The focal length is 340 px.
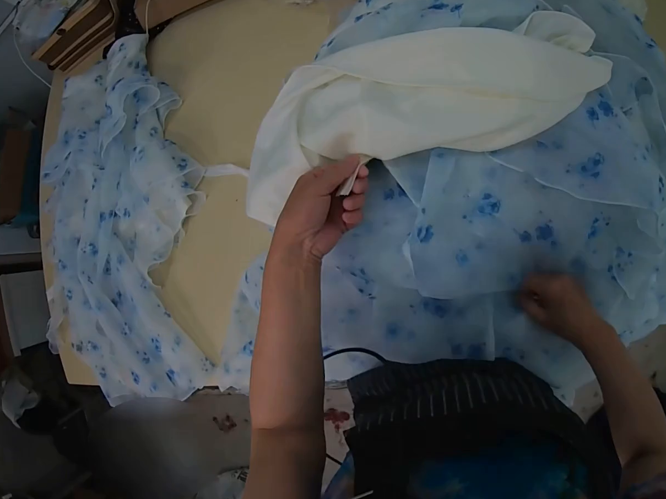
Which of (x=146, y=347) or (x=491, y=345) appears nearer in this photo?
(x=491, y=345)

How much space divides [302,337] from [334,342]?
0.147m

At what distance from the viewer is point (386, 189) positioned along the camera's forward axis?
17.05 inches

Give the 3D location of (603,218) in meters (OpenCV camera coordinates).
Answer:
(0.347, -0.050, 0.334)

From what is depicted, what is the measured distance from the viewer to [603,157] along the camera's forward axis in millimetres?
302

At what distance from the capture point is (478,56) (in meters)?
0.306

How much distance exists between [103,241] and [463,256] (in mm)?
677

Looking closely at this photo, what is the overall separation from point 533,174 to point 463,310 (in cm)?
20.5

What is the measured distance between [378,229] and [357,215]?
4.3cm

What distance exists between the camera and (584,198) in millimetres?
338

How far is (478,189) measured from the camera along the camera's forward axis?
0.374m

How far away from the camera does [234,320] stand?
1.919ft

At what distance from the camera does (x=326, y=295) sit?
497 mm

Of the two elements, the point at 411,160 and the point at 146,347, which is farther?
the point at 146,347

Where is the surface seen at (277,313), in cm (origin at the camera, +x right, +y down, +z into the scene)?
(-5.9, 6.6, 34.6)

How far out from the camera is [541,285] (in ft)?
1.194

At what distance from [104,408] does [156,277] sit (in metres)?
2.058

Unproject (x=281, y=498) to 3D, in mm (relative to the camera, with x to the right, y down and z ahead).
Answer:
(-57, 235, 258)

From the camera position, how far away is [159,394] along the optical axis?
63.8 cm

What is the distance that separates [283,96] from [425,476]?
467 mm
